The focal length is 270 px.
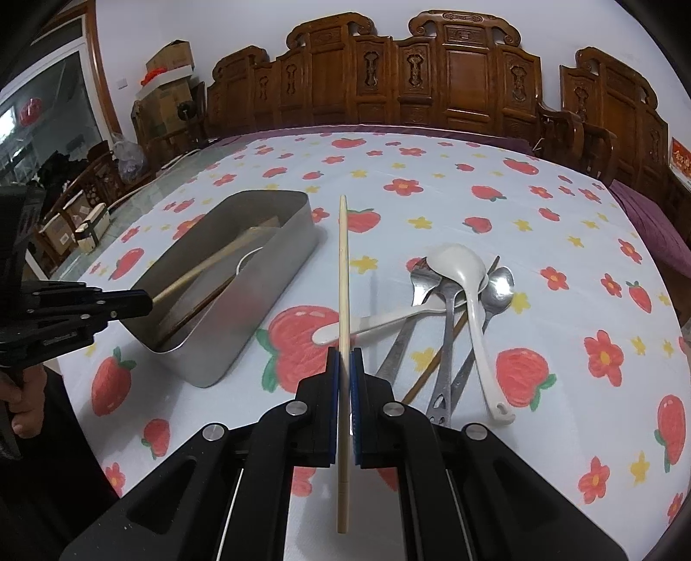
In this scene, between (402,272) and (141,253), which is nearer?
(402,272)

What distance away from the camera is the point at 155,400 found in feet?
0.575

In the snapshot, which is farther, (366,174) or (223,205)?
(366,174)

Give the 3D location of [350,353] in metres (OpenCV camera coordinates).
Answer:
(0.003, 0.028, 0.117)

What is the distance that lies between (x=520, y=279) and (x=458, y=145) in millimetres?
426

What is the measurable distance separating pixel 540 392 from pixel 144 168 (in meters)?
2.175

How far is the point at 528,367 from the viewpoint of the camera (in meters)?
0.158

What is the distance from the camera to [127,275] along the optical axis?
0.317 metres

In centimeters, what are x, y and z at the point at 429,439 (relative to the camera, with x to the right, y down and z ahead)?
(2.4, 4.2, 6.5)

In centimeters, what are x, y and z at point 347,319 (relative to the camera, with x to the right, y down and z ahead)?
(0.2, 1.4, 13.0)

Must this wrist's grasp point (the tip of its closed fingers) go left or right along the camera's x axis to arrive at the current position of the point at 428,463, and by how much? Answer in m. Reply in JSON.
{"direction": "right", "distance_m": 0.021}

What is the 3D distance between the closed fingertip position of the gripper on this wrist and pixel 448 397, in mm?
80

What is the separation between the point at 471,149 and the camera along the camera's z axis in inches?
18.34

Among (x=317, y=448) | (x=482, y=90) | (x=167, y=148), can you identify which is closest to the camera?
(x=317, y=448)

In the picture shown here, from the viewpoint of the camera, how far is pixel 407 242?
270mm

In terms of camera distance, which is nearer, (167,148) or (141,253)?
(141,253)

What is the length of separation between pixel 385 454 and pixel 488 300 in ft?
0.566

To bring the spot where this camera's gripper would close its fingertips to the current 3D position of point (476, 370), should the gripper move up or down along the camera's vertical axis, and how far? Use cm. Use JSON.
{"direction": "down", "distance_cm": 2.0}

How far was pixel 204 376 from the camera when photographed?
17.3 cm

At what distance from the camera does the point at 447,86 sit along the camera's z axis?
0.862m

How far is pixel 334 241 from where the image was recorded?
28.6 centimetres

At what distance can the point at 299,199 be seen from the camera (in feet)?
0.879

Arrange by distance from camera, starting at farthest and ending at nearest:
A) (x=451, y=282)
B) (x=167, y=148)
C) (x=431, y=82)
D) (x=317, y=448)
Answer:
(x=167, y=148) → (x=431, y=82) → (x=451, y=282) → (x=317, y=448)

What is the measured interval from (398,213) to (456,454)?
287 millimetres

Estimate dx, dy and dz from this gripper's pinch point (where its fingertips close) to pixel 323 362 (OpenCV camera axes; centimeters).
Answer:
(-1.6, 1.6, 6.1)

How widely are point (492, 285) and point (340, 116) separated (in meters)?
1.333

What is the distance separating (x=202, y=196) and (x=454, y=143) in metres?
0.556
